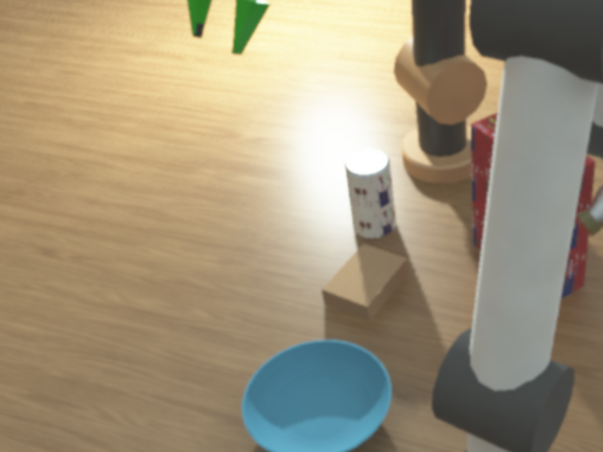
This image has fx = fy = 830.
Measure how far the can at [371, 194] and the bowl at [316, 399] are from each other. 31.5 cm
What distance separates the point at [216, 374] from the camera? 107.5 cm
Let me know the depth of the can at [371, 194]. 117.3 cm
Based on this photo, what's the distance between the point at [354, 384] and the box at [365, 281]? 16.2 cm
how far away is the point at [354, 384] from the camera in this shot 101.4 cm
Work out how far the point at [197, 138] is from the point at [457, 163]. 49.4 cm
